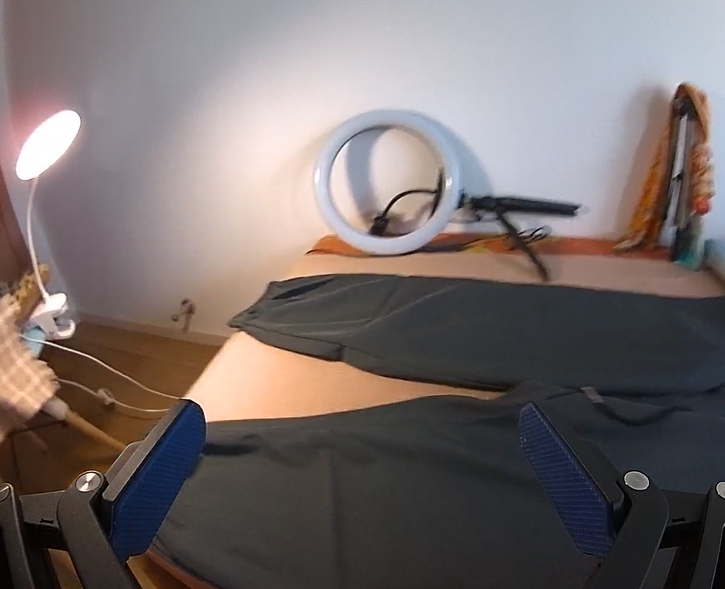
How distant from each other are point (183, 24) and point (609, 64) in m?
0.829

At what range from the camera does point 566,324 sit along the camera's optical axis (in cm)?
40.0

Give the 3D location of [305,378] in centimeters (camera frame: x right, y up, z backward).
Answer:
(-6.3, -9.4, -40.5)

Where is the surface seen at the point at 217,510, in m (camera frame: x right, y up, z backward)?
(-0.122, -0.182, -0.260)

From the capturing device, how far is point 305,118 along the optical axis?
25.14 inches

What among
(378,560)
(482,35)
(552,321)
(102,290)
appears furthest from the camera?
(102,290)

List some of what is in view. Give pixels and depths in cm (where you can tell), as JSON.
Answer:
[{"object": "bed", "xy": [346, 400], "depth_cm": 37.0}, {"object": "ring light", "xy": [388, 187]}]

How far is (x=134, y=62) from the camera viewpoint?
63.6cm

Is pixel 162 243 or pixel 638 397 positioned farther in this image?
pixel 162 243

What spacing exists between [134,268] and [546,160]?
1.108m

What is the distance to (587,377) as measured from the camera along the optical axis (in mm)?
323

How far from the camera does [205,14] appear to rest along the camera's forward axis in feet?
1.812

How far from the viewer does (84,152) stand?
811 mm

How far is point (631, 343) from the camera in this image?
34.8cm

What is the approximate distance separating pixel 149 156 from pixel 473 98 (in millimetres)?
744

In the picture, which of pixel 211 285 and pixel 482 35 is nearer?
pixel 482 35

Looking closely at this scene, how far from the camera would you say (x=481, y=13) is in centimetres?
46.1

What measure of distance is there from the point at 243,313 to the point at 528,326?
378mm
